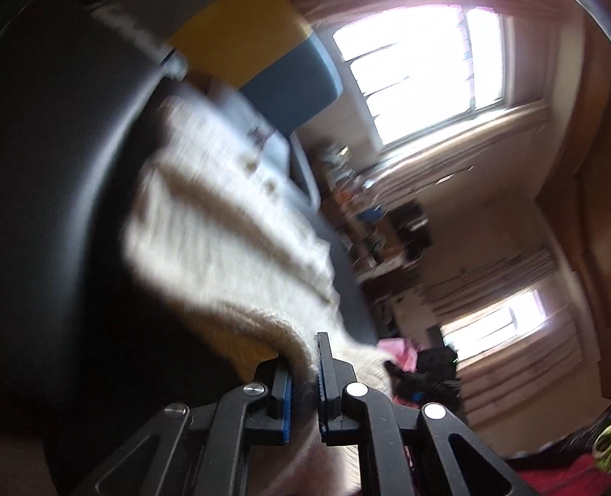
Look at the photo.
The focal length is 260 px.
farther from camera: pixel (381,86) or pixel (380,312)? pixel (380,312)
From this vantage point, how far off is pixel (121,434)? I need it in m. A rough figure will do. 0.1 m
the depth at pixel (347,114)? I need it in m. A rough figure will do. 1.5 m
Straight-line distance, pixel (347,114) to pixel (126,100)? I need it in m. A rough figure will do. 1.5 m
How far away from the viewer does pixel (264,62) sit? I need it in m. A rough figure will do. 0.8 m
